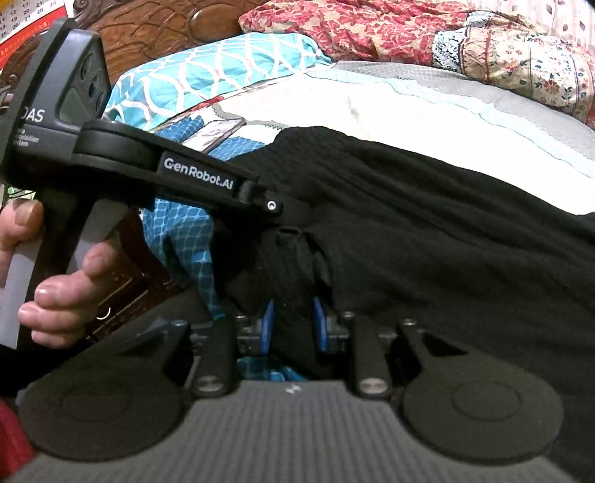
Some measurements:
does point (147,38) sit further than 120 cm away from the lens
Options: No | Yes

No

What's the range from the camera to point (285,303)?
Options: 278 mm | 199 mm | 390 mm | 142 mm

142 mm

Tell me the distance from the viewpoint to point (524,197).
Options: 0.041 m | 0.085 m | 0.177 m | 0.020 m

0.177 m

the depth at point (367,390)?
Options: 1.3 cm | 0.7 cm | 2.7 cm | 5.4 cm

5.4 cm

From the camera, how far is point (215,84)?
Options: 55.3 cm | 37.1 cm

55.3 cm

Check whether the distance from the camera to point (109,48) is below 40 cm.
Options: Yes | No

No

